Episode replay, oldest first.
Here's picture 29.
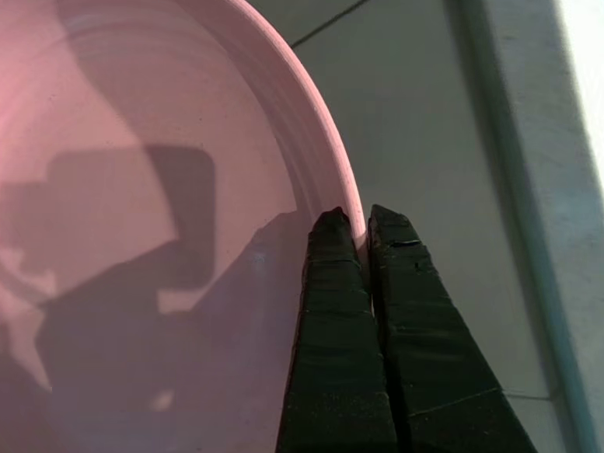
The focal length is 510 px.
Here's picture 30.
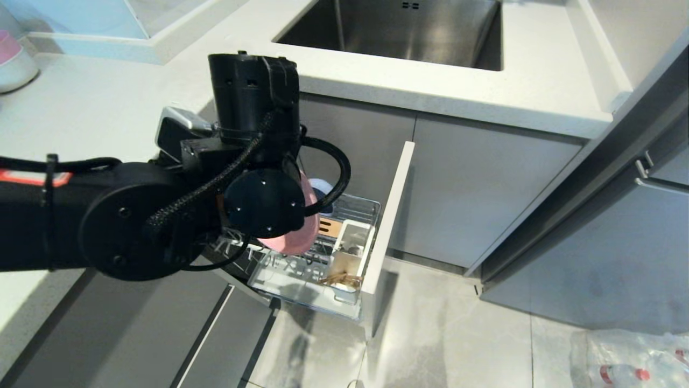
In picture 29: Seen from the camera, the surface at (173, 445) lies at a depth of 0.18 metres.
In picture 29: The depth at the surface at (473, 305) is 0.36 metres.
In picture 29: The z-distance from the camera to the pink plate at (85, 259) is 0.19 metres.
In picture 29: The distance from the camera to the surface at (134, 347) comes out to 0.18 metres.
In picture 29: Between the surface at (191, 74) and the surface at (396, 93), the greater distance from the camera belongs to the surface at (396, 93).
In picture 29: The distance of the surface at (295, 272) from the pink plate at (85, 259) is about 0.09 metres.
